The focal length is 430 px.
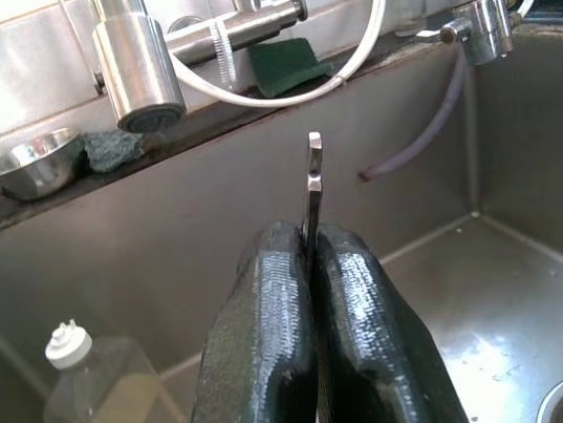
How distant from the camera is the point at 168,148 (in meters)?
0.352

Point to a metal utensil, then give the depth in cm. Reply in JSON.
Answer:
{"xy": [312, 186], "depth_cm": 7.7}

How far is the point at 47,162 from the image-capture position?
0.316 meters

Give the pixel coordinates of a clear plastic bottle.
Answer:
(100, 395)

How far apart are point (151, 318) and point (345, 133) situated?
256 mm

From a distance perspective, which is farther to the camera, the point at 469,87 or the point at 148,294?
the point at 469,87

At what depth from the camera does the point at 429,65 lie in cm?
41.1

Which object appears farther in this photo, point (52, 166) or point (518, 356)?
point (518, 356)

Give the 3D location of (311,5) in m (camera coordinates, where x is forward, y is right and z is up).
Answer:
(0.414, 0.029, 0.203)

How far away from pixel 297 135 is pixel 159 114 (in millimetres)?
255

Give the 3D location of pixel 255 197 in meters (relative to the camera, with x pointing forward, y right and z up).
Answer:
(0.391, -0.025, 0.012)

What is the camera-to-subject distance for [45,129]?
0.360 metres

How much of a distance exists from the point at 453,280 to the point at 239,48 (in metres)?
0.320

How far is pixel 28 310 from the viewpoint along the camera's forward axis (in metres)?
0.347

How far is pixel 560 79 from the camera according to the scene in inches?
13.61

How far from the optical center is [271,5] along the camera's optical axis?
0.359 meters

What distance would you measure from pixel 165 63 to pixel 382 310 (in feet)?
0.383

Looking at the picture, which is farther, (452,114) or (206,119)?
(452,114)

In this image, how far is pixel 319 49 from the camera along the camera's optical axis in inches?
17.05
